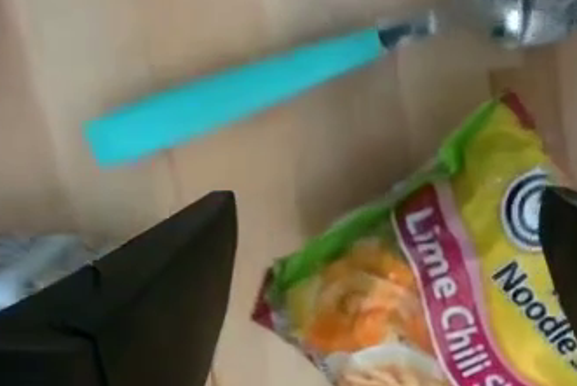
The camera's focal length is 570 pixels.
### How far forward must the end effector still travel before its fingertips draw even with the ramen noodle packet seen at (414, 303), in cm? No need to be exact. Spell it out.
three centimetres

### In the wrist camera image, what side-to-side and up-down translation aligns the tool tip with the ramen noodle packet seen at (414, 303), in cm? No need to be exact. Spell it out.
one centimetre right, four centimetres down

